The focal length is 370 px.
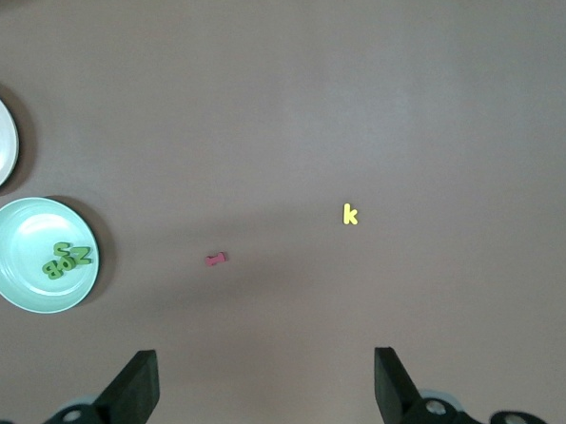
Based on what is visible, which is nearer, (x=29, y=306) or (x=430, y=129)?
(x=430, y=129)

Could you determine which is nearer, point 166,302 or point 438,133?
point 438,133

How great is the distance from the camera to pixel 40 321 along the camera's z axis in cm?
65.8

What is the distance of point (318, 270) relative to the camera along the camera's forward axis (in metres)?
0.617

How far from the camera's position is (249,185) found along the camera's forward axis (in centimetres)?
60.6

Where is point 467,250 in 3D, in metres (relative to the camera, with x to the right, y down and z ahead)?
(0.305, 0.064, 0.598)

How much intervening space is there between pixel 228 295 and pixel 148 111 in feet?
1.085

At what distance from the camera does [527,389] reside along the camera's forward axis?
2.037ft

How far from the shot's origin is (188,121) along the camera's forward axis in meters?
0.599

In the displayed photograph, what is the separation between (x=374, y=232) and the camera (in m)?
0.604

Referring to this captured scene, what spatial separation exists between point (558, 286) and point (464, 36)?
1.431 ft

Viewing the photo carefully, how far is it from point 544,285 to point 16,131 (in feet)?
2.977

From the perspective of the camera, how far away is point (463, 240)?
59.7 centimetres

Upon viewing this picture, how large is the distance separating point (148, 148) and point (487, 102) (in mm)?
546

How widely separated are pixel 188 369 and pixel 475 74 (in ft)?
2.250

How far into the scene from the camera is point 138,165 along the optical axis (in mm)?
613

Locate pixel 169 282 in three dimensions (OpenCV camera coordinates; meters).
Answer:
(-0.195, 0.122, 0.635)

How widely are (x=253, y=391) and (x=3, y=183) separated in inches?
21.54

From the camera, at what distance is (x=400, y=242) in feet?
1.979

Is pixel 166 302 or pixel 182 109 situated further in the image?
pixel 166 302

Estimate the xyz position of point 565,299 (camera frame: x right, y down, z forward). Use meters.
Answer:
(0.475, 0.148, 0.599)
